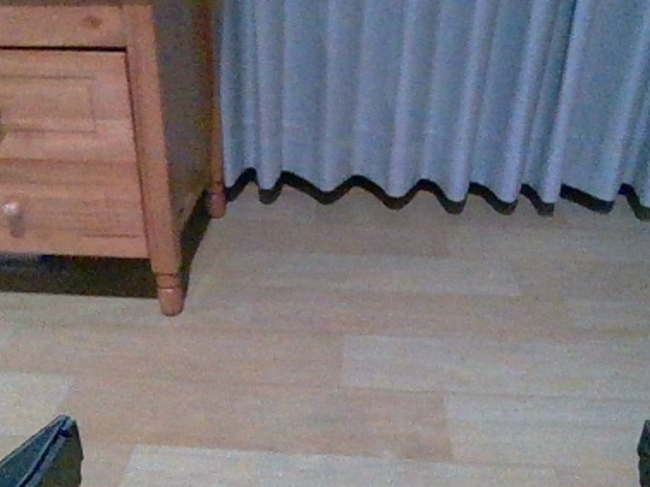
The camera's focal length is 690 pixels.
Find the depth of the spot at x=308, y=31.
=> 112.3 cm
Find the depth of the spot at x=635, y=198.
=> 144.0 cm
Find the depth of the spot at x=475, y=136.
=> 119.2 cm
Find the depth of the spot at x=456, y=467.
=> 81.0 cm
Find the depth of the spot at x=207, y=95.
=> 112.5 cm
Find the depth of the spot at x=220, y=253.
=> 125.6 cm
